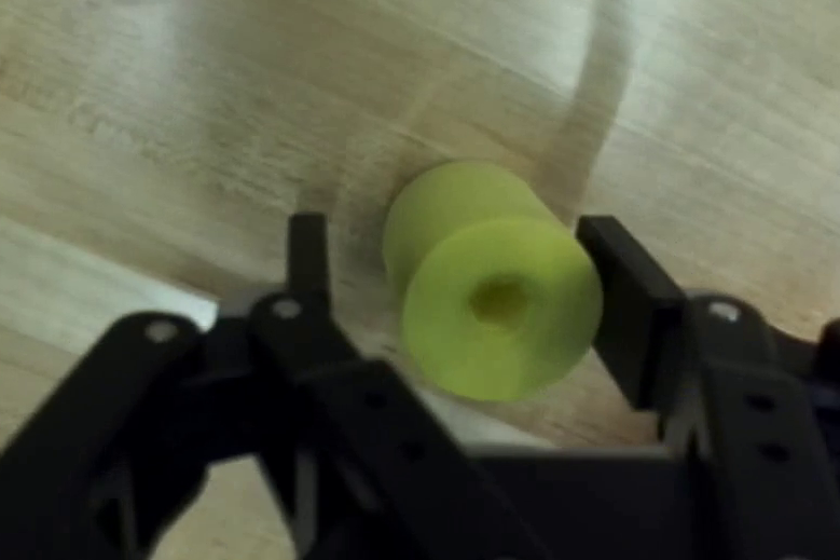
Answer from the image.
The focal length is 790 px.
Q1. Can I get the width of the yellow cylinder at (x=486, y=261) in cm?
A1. 3.6 centimeters.

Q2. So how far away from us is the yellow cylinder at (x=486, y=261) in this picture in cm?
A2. 14.2 centimeters.

